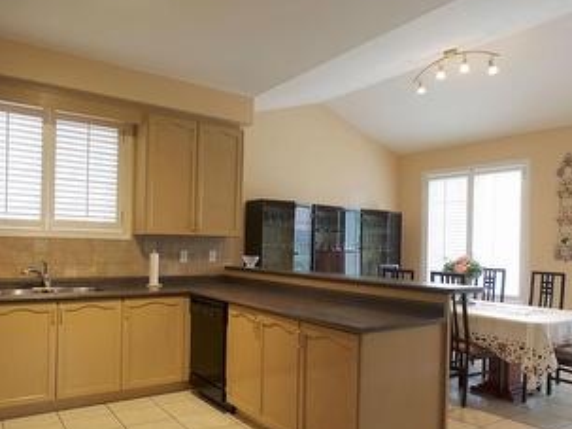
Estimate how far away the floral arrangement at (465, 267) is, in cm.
460.2
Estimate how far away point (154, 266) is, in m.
4.539
